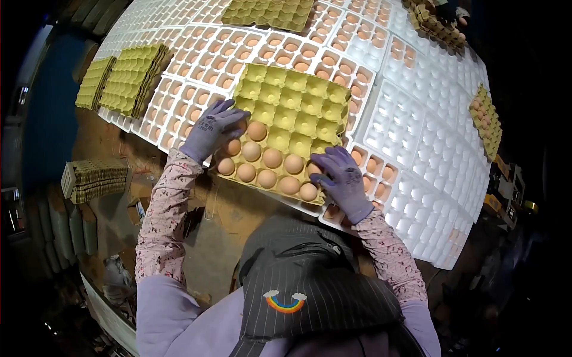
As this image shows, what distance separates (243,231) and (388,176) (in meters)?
1.155

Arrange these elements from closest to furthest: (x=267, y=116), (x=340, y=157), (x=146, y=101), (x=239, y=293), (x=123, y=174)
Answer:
(x=239, y=293) → (x=340, y=157) → (x=267, y=116) → (x=146, y=101) → (x=123, y=174)

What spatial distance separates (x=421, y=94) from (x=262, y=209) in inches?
46.87

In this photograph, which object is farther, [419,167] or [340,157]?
[419,167]

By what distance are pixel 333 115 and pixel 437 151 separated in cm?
41.7

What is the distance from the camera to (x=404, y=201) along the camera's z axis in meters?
0.469

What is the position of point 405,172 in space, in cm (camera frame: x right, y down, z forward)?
(38.9, -0.9, 46.1)

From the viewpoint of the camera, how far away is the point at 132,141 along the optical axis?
4.769 ft

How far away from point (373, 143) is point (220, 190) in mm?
1169

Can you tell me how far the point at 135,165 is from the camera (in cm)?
148.9

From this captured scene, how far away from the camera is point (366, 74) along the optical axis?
1.568 feet

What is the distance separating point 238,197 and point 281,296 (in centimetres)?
117.7

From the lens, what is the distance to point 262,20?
1.421ft

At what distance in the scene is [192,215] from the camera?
127.9 cm

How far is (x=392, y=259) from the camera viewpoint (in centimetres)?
28.2

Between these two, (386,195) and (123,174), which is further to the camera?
(123,174)

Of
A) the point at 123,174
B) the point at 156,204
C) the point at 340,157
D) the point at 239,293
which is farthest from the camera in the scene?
the point at 123,174

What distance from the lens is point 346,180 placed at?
1.031ft

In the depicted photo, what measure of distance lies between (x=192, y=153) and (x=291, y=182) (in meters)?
0.217

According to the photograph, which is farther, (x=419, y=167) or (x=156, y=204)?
(x=419, y=167)

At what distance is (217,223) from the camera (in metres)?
1.407

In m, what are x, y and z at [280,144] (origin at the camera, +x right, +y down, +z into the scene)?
(0.006, -0.071, 0.416)

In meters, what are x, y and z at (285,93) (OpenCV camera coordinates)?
(0.017, -0.196, 0.405)
